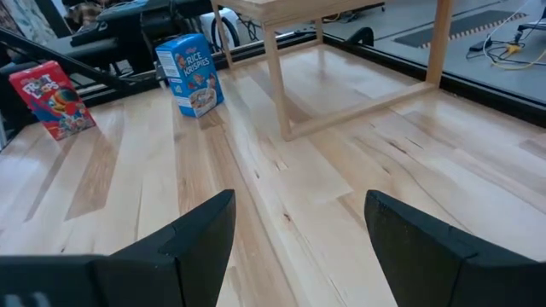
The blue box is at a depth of 458mm.
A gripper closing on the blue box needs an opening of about 86mm.
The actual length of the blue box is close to 127mm.
